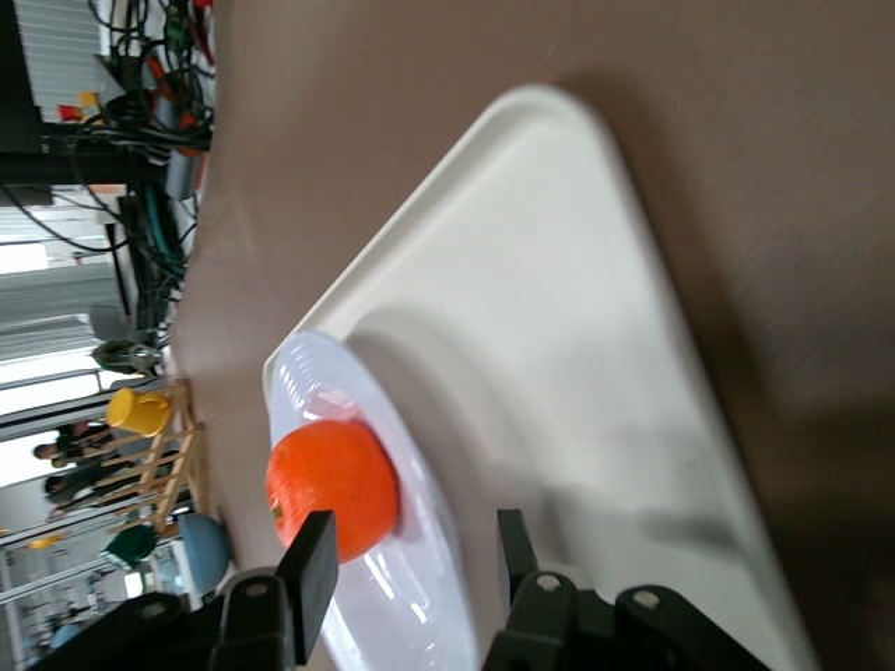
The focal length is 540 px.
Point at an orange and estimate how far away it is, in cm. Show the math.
Pixel: (330, 464)
Edge pixels: (310, 423), (354, 556)
Span in pixels = √((354 − 310)² + (556 − 423)²) = 140 px
True span ≈ 7.0 cm
Depth = focal length × true span / span in pixels = 540 × 7.0 / 140 = 27.0 cm
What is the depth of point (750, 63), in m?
0.117
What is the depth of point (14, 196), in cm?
72.9
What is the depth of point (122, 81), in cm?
66.6
